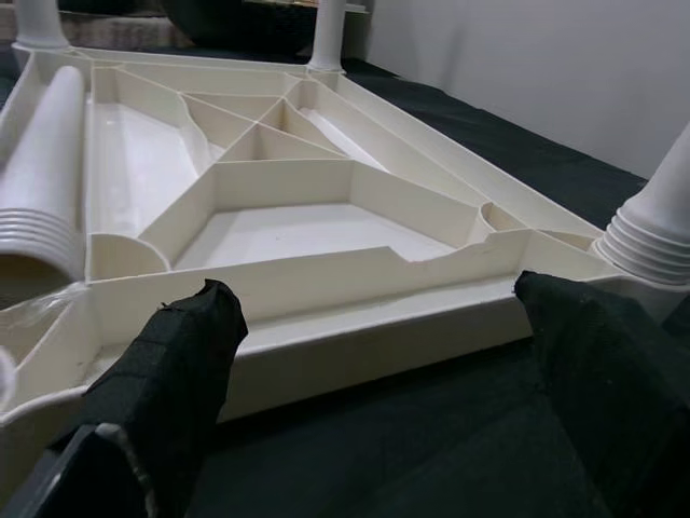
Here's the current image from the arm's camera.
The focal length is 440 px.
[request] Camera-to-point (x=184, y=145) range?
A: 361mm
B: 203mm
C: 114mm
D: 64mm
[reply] A
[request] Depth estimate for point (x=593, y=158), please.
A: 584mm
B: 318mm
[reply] A
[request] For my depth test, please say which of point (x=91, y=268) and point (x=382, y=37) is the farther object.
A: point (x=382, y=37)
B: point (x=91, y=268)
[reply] A
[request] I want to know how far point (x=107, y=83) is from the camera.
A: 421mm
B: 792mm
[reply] A
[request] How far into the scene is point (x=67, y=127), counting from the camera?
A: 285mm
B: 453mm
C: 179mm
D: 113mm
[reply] A
